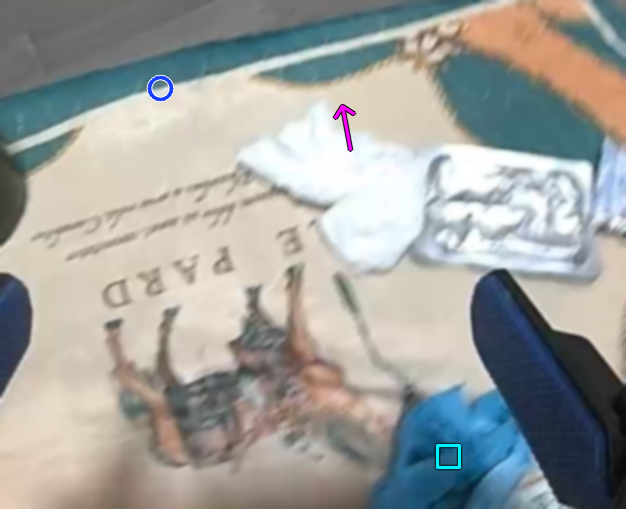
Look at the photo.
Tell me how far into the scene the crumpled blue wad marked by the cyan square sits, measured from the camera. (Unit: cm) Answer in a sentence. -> The distance from the camera to the crumpled blue wad marked by the cyan square comes out to 19.2 cm.
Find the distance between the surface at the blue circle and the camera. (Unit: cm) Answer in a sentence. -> Along the camera's viewing axis, the surface at the blue circle is 30.0 cm out.
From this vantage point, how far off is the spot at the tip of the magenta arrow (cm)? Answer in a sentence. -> Looking through the camera, the spot at the tip of the magenta arrow is about 30.3 cm away.
